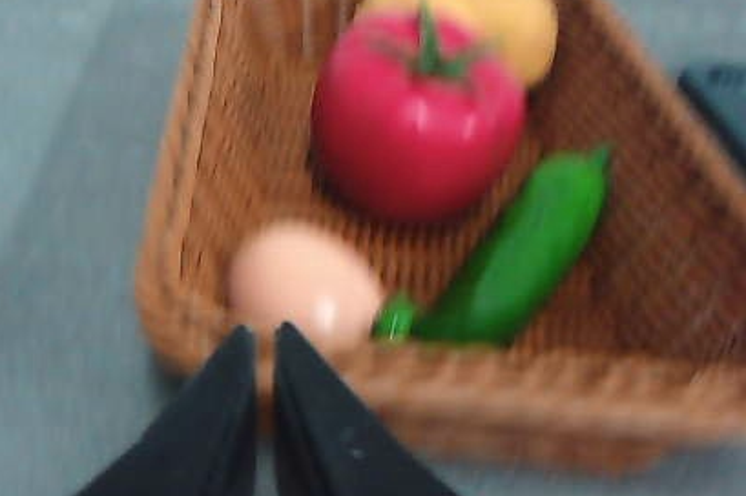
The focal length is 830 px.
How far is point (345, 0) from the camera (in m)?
0.44
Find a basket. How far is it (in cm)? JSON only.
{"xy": [686, 332], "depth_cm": 26.4}
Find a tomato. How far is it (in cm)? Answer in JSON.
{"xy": [420, 113], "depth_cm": 28.2}
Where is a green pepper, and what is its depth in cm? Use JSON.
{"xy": [540, 232], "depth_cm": 28.8}
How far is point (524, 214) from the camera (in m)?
0.30
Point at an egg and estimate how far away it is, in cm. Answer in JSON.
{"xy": [298, 276], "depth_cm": 24.8}
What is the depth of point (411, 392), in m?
0.20
